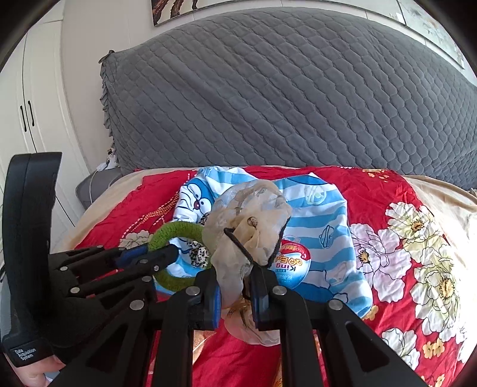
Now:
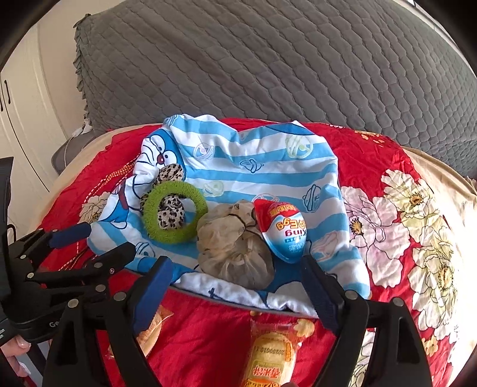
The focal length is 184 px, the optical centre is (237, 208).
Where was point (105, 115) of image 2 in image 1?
[133, 155]
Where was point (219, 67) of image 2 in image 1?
[240, 117]
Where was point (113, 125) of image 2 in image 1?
[141, 165]
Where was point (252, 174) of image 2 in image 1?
hidden
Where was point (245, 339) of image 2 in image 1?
[276, 350]
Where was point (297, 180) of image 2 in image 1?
[314, 222]
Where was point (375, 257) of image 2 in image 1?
[380, 280]
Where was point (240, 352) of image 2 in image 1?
[272, 360]
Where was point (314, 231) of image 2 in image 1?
[328, 262]
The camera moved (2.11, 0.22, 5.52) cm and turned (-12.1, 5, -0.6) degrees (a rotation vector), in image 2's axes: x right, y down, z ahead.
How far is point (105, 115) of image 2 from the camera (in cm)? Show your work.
Same point in image 1: (133, 155)
Lens distortion: too large to triangulate
Estimated depth ≈ 50.6 cm
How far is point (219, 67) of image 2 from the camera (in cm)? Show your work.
Same point in image 1: (240, 117)
Lens distortion: too large to triangulate
Estimated depth ≈ 38.6 cm
